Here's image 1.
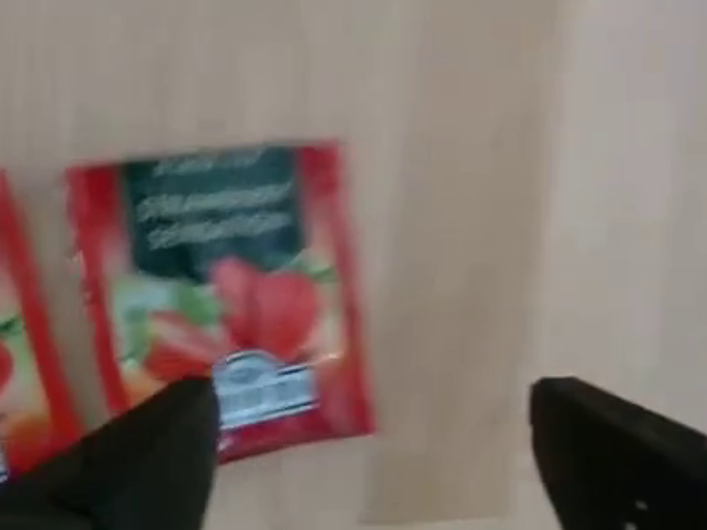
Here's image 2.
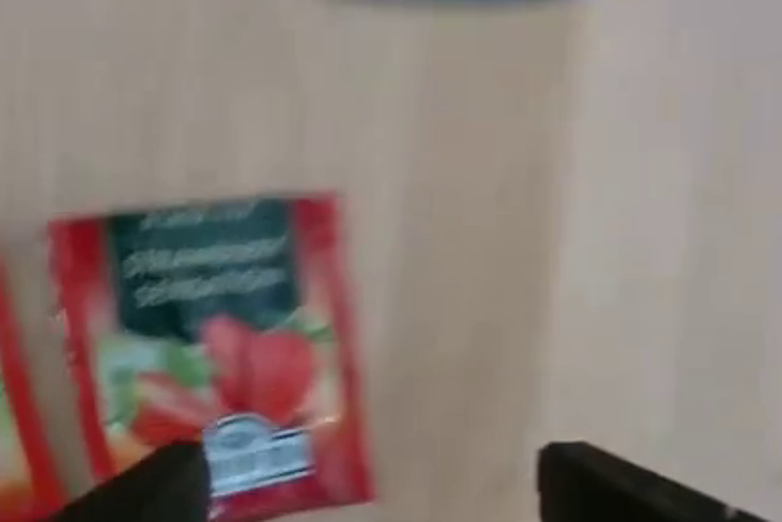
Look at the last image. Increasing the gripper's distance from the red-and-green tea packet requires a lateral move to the right.
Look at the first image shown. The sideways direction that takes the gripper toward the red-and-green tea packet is left.
